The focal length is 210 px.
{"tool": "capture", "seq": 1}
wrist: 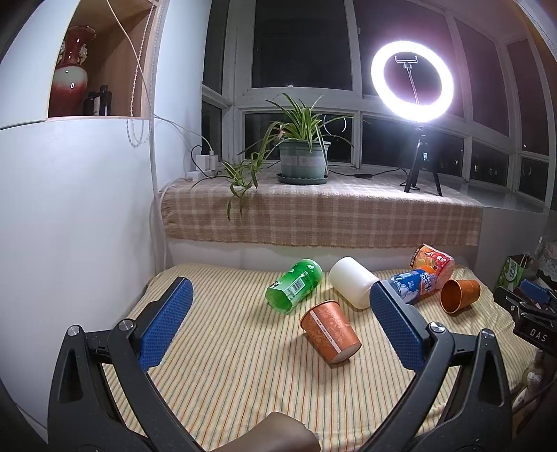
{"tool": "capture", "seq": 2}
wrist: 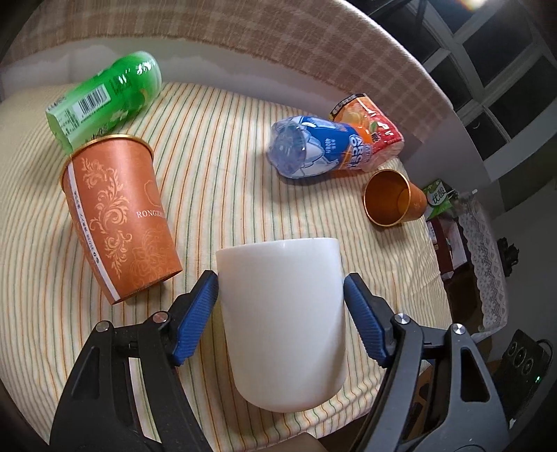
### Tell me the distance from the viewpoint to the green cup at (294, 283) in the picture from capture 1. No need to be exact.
15 inches

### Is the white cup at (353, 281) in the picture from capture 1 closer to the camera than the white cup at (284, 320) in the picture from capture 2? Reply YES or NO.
NO

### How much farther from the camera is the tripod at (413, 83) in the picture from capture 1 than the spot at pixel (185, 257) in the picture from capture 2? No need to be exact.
11 inches

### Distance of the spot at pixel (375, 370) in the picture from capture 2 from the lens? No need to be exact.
7 inches

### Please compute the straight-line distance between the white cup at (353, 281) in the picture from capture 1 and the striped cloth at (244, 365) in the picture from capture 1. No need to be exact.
10 inches

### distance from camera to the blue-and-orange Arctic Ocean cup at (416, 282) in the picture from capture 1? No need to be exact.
14 inches

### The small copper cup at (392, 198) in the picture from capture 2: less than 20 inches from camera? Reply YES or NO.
YES

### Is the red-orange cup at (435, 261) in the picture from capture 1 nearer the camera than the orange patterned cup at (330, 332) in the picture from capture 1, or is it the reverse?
The orange patterned cup

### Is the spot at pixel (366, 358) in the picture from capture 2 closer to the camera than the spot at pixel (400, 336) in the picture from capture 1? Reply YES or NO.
NO

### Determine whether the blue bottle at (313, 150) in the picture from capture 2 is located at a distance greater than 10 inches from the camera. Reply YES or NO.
NO

